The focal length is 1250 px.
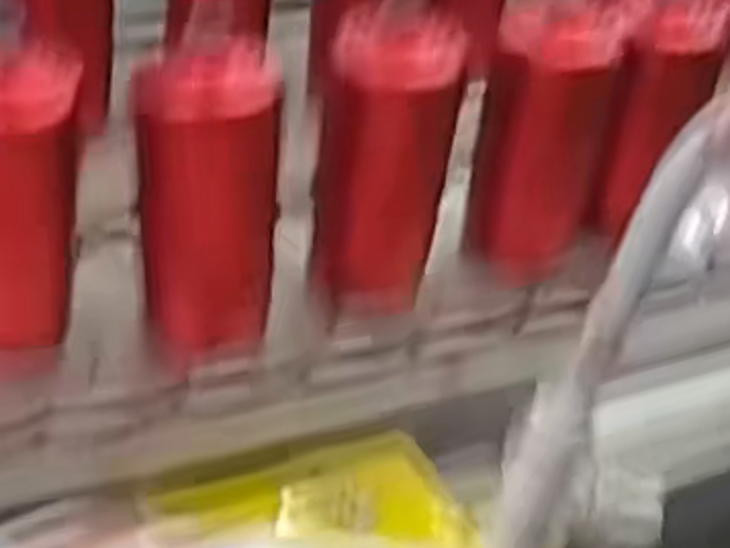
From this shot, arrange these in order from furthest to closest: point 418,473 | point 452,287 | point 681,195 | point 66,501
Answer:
point 452,287, point 418,473, point 66,501, point 681,195

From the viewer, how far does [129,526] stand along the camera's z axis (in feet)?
2.072

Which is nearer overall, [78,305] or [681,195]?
[681,195]

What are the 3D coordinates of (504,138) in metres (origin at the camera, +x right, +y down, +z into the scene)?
(0.092, -0.090, 0.835)

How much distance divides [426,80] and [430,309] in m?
0.157

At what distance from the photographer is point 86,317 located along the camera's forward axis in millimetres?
755

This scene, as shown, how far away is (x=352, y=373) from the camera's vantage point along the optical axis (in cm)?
75.1

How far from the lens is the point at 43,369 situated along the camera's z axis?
0.726 metres

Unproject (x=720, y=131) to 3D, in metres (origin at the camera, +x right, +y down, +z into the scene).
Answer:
(0.156, -0.062, 0.551)

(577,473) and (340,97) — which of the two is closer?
(577,473)

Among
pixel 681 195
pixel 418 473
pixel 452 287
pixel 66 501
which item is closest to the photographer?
pixel 681 195

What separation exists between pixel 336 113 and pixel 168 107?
0.408 ft

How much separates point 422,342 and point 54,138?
267mm

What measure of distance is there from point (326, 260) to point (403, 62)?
148mm

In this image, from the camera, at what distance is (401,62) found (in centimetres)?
74.1

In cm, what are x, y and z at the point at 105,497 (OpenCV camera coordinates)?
(-13.5, 11.6, 64.7)

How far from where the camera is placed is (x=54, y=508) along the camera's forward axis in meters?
0.636

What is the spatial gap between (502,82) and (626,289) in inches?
10.26

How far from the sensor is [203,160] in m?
0.704

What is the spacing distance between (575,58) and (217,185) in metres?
0.250

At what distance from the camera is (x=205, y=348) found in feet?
2.417

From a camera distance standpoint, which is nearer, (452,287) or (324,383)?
(324,383)

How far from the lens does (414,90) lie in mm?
749
